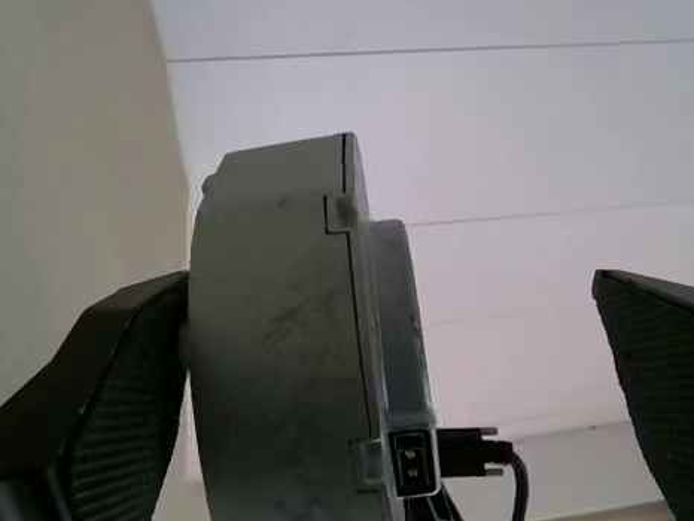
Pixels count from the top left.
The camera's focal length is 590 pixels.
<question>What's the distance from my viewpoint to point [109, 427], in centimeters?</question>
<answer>6.6 cm</answer>
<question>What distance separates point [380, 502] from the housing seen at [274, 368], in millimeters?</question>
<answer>24 mm</answer>
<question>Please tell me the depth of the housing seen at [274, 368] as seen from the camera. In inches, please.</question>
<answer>3.2 in</answer>
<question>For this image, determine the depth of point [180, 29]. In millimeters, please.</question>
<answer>603 mm</answer>
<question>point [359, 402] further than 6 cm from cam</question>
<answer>Yep</answer>
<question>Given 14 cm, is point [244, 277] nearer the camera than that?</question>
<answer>Yep</answer>
